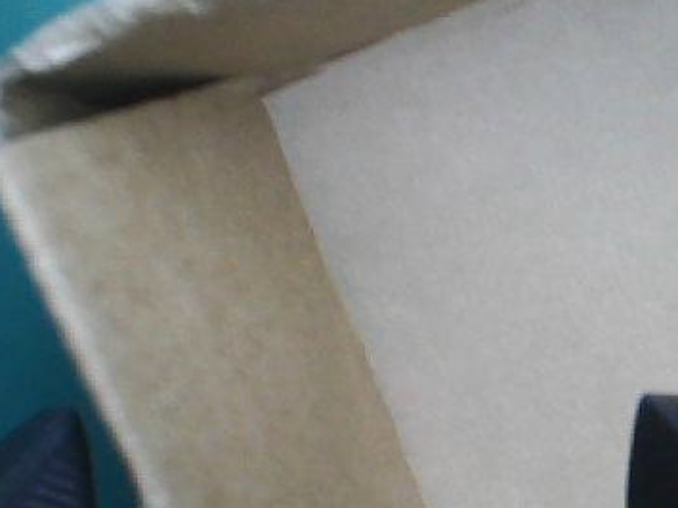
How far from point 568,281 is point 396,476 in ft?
0.190

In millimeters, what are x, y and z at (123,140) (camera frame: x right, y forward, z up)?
(-29, 128, 15)

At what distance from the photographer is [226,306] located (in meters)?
0.145

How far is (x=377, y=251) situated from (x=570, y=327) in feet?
0.156

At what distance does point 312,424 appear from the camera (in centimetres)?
16.5

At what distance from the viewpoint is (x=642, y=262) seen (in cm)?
21.3

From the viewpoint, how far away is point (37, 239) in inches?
4.07

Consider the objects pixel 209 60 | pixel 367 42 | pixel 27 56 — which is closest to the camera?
pixel 27 56

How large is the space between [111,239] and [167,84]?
0.040 meters

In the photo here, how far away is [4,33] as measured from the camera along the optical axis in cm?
20.3

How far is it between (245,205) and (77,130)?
0.054m

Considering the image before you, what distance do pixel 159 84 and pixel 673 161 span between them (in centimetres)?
12.0

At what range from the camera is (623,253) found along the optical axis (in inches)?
8.37

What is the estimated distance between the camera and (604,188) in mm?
210

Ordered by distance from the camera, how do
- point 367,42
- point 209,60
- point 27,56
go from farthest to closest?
point 367,42 > point 209,60 > point 27,56

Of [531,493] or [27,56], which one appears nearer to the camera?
[27,56]

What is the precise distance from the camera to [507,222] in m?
0.211

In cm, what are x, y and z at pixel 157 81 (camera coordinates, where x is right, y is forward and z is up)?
(-2.7, 14.3, 2.6)

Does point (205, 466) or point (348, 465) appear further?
point (348, 465)

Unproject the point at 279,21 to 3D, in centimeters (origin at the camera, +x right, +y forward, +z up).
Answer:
(-0.8, 12.8, 3.2)

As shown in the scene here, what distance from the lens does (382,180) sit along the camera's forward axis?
20.9 centimetres

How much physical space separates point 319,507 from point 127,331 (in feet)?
0.188

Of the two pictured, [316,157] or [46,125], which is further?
[316,157]
